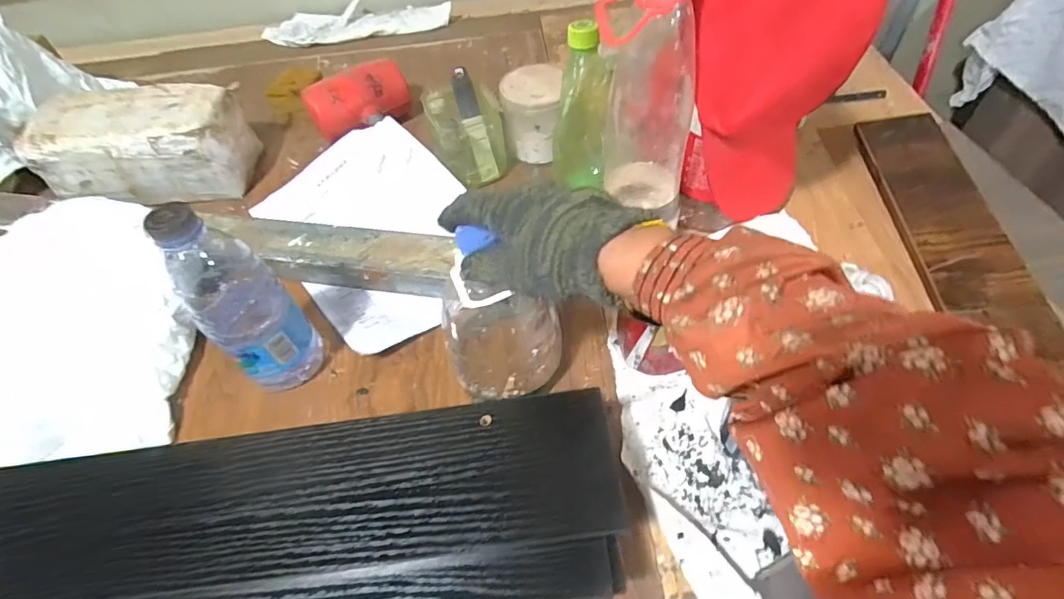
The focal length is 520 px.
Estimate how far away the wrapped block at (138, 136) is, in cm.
64.2
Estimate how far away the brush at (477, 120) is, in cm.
62.5
